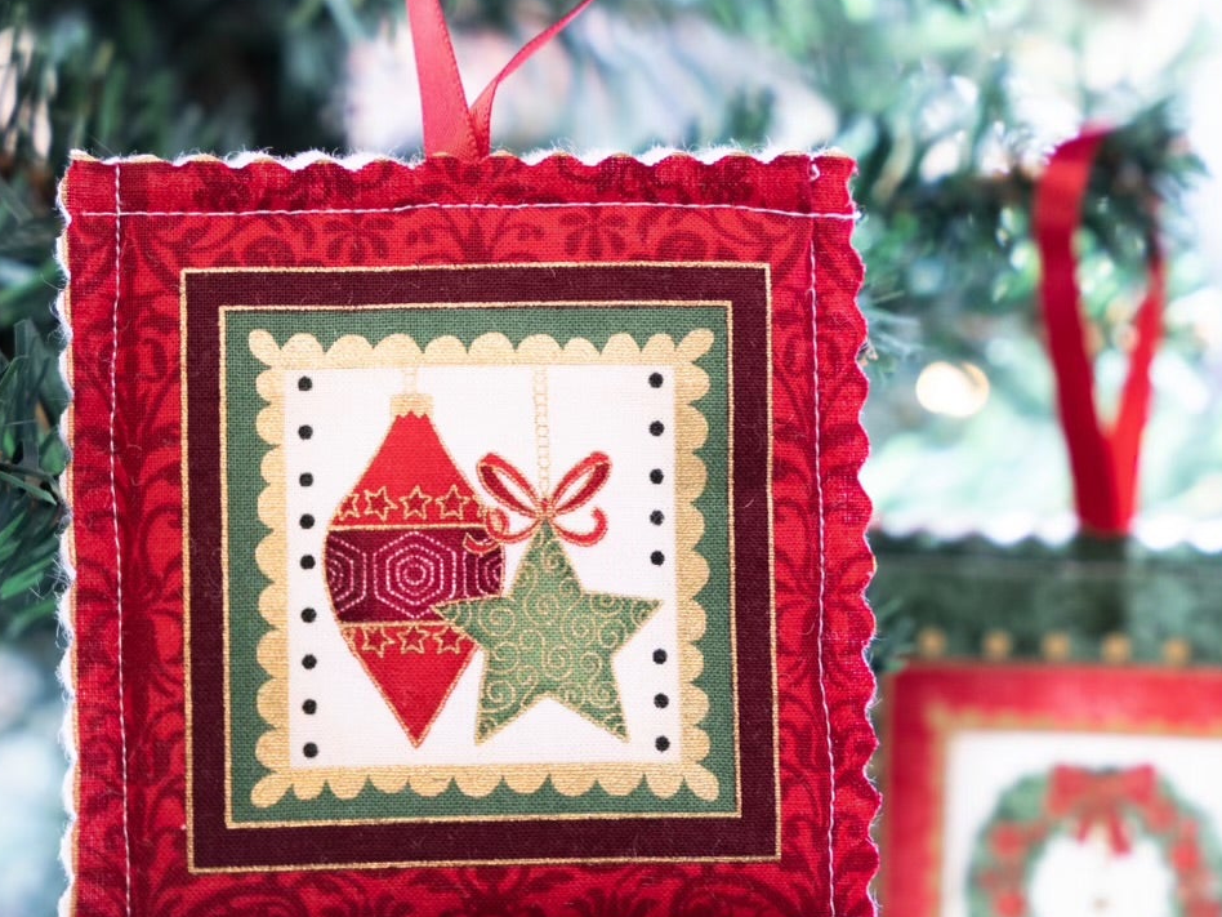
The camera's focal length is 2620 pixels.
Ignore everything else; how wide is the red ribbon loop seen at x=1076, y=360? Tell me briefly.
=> About 16 mm, judging by the image.
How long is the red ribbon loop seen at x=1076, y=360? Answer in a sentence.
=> I'd guess 58 mm.
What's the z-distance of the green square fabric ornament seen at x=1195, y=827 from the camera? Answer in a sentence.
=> Its depth is about 381 mm.
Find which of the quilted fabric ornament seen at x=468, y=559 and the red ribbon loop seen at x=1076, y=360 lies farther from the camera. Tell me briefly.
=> Probably the red ribbon loop.
